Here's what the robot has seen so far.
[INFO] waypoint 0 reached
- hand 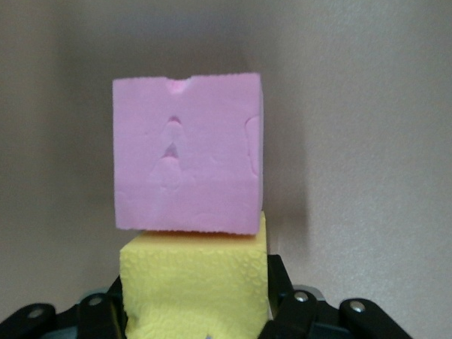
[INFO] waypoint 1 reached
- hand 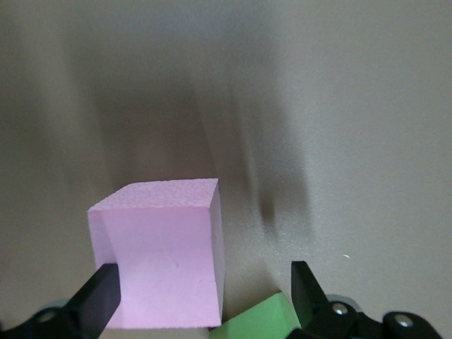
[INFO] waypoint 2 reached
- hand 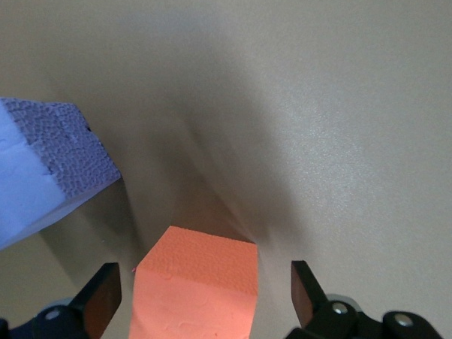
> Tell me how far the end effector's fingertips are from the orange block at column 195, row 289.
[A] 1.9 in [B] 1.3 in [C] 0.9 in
[B]
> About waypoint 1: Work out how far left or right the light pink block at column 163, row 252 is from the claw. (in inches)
0.7 in to the left
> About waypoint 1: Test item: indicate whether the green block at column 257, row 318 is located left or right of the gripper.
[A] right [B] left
[A]
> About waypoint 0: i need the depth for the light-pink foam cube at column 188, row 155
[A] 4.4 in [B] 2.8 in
[A]
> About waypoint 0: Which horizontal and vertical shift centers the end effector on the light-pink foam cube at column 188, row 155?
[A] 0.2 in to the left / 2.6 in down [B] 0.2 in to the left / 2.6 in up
[B]
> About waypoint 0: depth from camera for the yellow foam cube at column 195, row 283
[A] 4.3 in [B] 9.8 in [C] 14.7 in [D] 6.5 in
[A]
